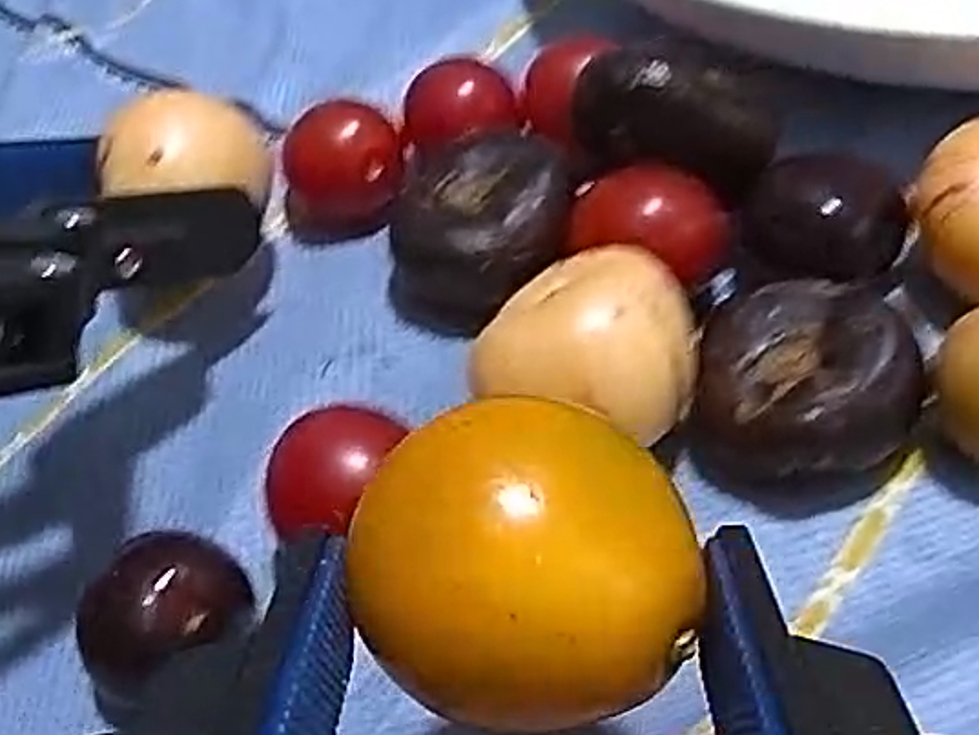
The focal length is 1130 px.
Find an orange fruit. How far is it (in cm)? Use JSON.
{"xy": [522, 560], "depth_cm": 10.9}
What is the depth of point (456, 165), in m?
0.24
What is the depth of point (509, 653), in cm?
10.8
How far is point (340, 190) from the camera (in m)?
0.25
